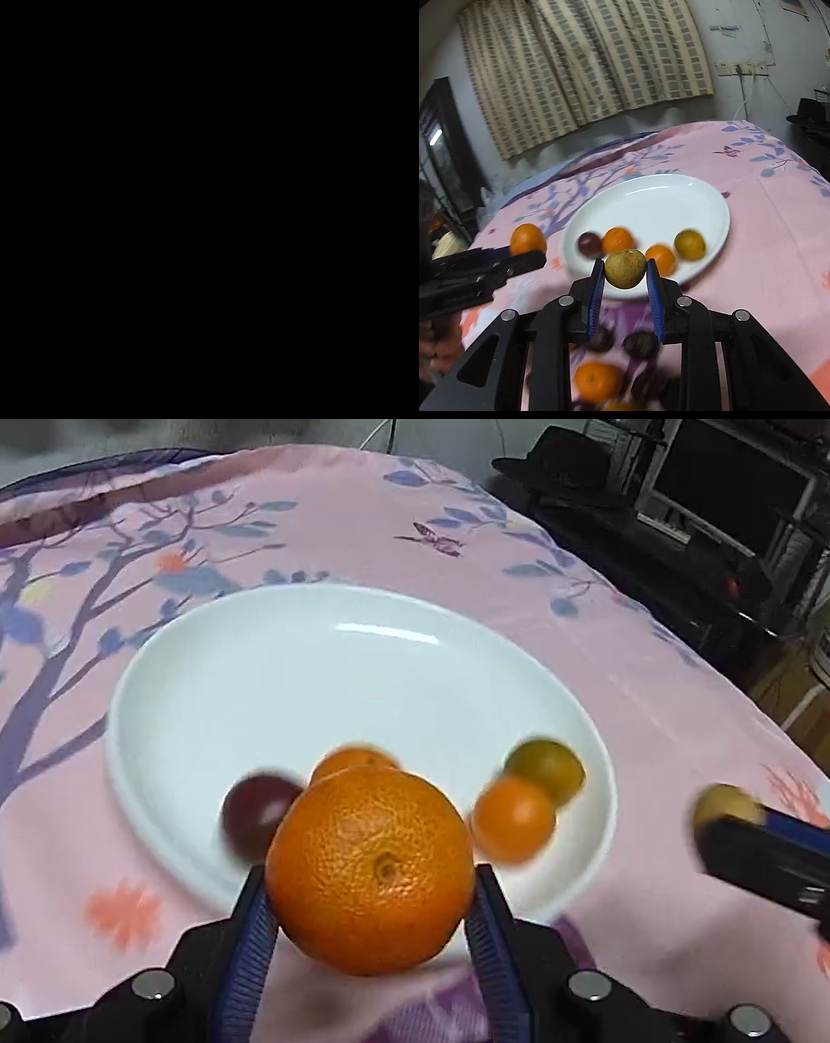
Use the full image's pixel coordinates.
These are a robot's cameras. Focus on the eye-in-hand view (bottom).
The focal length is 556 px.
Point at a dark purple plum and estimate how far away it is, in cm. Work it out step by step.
Location: (256, 813)
Endpoints: (232, 851), (275, 772)
Apparent size = √((275 − 232)² + (851 − 772)²) = 90 px
Physical size ≈ 3.5 cm
Depth = focal length × physical size / apparent size = 556 × 3.5 / 90 = 21.6 cm
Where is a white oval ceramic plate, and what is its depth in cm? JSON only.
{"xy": [287, 665], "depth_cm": 32.9}
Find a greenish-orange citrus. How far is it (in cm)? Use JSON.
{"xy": [547, 767], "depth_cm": 26.1}
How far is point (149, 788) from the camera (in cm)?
22.7
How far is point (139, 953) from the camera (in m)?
0.190
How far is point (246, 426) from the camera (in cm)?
95.1
